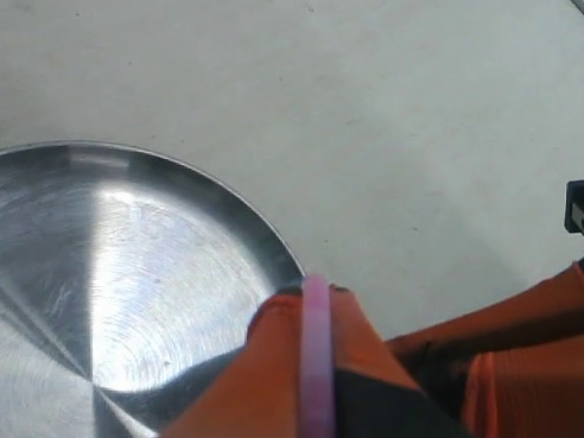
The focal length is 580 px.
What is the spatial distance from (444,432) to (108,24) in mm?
379

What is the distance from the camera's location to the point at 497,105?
514 mm

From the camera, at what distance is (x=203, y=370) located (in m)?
0.330

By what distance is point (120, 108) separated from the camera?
369 mm

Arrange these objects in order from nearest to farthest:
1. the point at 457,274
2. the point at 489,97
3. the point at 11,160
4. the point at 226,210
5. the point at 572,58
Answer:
1. the point at 11,160
2. the point at 226,210
3. the point at 457,274
4. the point at 489,97
5. the point at 572,58

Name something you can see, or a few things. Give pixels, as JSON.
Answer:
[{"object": "stick", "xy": [316, 378]}]

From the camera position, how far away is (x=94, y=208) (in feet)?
1.099

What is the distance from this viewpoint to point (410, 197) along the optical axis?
17.16 inches

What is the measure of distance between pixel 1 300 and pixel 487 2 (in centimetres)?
49.9

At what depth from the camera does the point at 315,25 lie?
18.21 inches

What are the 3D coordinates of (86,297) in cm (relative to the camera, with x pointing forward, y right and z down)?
(31.9, -10.9, 4.1)

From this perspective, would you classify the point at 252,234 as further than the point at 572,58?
No

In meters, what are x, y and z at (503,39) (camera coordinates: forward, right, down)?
(0.554, 0.206, -0.174)

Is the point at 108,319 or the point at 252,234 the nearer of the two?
the point at 108,319

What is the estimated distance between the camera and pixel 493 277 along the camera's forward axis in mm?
435

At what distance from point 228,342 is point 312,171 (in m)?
0.134

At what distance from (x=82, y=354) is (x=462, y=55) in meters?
0.400

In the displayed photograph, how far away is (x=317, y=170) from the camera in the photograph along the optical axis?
412 mm
